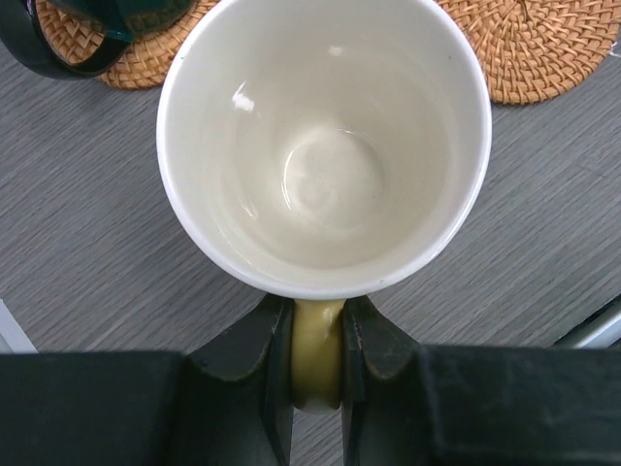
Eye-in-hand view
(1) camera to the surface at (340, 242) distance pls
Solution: The depth is 0.140 metres.
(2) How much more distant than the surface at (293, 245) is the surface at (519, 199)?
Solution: Close to 0.066 metres.
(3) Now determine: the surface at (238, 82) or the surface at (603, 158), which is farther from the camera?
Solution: My answer is the surface at (603, 158).
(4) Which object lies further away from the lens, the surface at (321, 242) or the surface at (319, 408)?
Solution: The surface at (321, 242) is farther.
